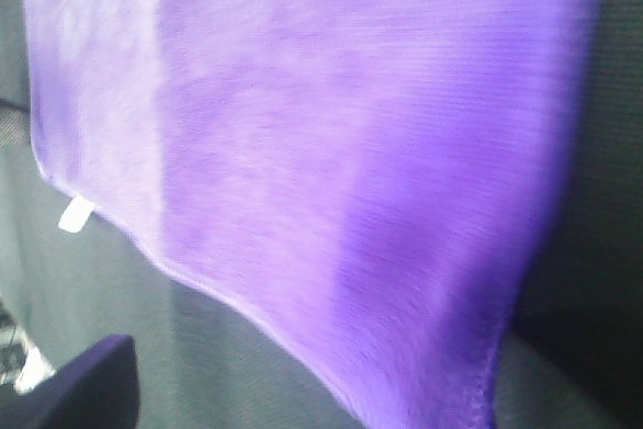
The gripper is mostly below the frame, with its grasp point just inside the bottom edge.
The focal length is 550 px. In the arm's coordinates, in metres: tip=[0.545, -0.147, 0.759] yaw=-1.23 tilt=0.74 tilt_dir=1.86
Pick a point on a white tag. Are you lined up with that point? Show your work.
White tag: pixel (79, 210)
Spot straight below the gripper: (379, 385)
Error right in the image ~ -0.200 m
Error up in the image ~ -0.007 m, ignoring height (the point only appears above the landing spot because of the viewpoint)
Image right, in the arm's axes = (cos(yaw), sin(yaw)) = (cos(-1.23), sin(-1.23)) = (0.334, -0.942)
Image up, in the arm's axes = (-sin(yaw), cos(yaw)) = (0.942, 0.334)
Move = error right * image right + error up * image up = -0.200 * (0.334, -0.942) + (-0.007) * (0.942, 0.334) = (-0.073, 0.186) m
Target = tip + move = (0.545, -0.147) + (-0.073, 0.186) = (0.472, 0.039) m
Distance to move = sqrt((-0.073)**2 + 0.186**2) = 0.200 m
Lined up (within 0.02 m)? 0.200 >= 0.02, so no
